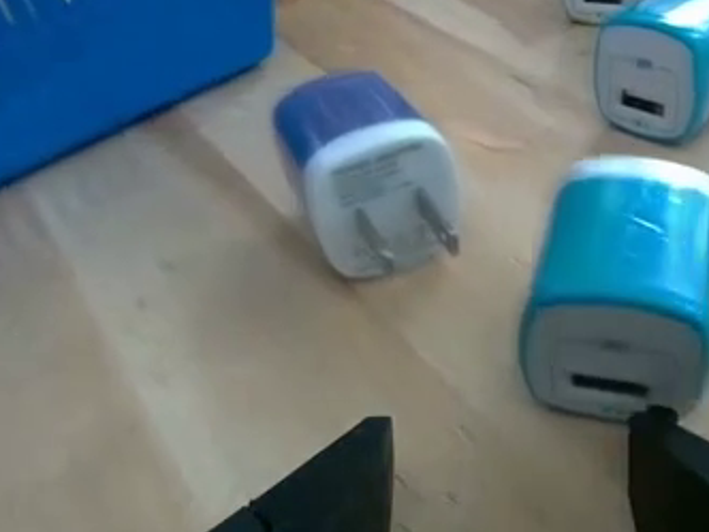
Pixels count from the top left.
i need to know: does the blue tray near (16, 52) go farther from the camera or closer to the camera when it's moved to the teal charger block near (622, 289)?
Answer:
Closer.
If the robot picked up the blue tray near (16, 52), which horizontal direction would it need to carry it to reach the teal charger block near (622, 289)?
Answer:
Right.
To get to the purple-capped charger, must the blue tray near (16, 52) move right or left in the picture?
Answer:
Right.
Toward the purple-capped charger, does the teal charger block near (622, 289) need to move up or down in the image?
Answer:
Up.
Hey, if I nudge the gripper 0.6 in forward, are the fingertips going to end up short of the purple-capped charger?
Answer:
Yep.
